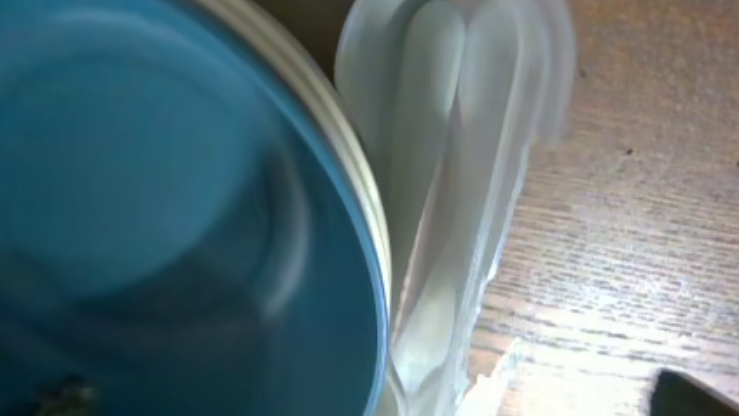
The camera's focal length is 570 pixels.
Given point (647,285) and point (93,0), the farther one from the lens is point (647,285).
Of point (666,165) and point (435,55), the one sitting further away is point (666,165).
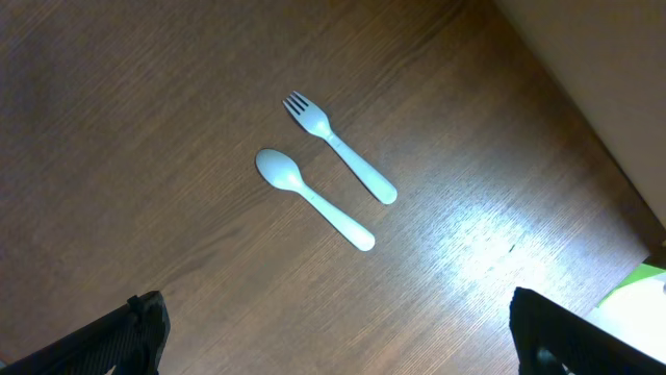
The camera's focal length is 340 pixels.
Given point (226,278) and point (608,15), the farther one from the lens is point (226,278).
